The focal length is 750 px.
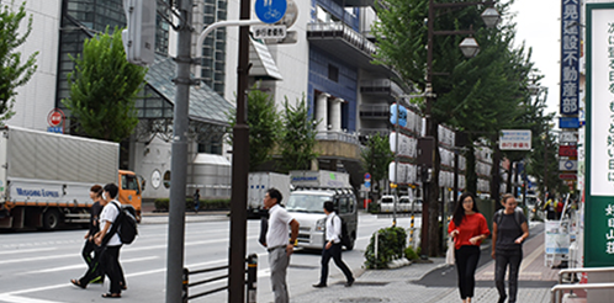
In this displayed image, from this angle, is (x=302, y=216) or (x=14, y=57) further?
(x=14, y=57)

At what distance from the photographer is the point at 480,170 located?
108ft

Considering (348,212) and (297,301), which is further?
(348,212)

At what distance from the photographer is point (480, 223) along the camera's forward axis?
35.0 feet

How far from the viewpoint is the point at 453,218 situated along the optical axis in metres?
10.9

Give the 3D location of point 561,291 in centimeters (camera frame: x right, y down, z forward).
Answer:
(234, 129, 675)

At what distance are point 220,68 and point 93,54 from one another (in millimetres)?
22062

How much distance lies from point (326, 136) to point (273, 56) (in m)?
9.34

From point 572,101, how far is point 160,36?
3506 cm

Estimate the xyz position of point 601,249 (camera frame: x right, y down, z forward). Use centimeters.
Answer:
(381, 128, 948)

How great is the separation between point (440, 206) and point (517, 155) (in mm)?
18901

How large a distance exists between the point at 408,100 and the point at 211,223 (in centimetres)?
1900

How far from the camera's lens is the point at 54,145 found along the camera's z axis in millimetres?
27792

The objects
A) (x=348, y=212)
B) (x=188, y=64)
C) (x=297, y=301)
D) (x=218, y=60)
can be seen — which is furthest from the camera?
(x=218, y=60)

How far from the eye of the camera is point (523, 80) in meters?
32.8

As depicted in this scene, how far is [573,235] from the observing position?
1886 centimetres

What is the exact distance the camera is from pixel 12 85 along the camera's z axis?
28770 mm

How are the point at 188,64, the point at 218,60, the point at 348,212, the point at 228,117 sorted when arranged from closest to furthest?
1. the point at 188,64
2. the point at 348,212
3. the point at 228,117
4. the point at 218,60

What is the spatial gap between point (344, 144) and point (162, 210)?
78.4 feet

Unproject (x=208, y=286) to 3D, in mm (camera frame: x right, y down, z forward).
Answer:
(-1929, 2672, 15104)

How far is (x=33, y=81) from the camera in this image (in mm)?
41391

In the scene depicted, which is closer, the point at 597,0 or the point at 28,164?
the point at 597,0

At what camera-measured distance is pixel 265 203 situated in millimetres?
10318
